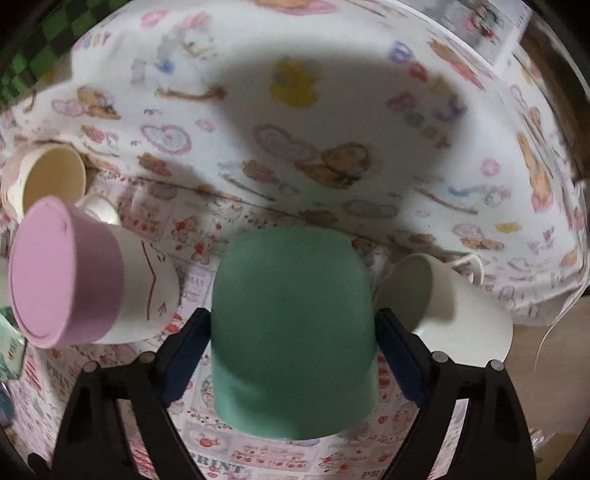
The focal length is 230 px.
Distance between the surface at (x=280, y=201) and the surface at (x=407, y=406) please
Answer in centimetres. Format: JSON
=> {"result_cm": 22}
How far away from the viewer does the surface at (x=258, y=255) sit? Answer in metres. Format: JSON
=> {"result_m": 0.09}
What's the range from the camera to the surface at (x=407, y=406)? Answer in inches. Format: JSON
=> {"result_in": 6}
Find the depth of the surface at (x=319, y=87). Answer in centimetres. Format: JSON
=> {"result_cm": 6}
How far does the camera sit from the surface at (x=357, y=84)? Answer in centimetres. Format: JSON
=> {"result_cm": 5}
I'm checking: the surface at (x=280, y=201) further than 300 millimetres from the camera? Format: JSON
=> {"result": false}
